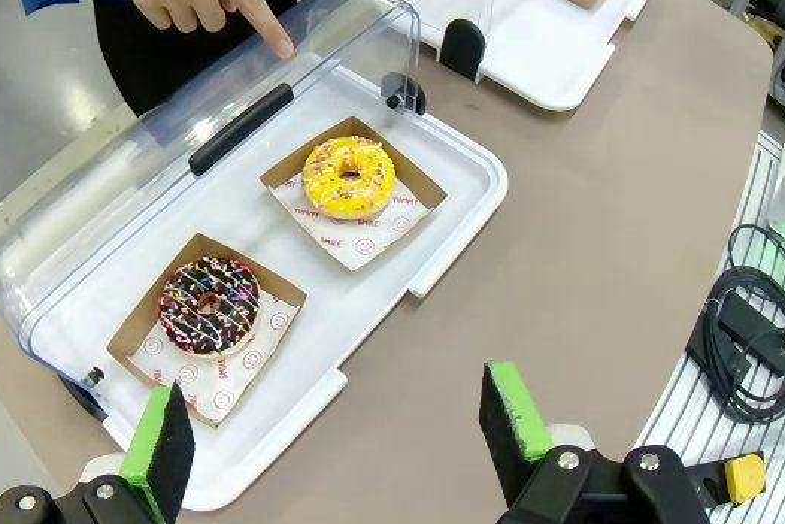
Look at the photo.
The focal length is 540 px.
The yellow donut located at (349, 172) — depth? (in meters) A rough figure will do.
Depth: 0.57 meters.
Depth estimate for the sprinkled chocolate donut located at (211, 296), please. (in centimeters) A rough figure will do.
Close to 47 centimeters.
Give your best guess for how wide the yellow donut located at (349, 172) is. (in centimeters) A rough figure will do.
roughly 9 centimeters
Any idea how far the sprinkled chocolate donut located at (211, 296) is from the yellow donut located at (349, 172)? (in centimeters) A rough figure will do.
roughly 20 centimeters
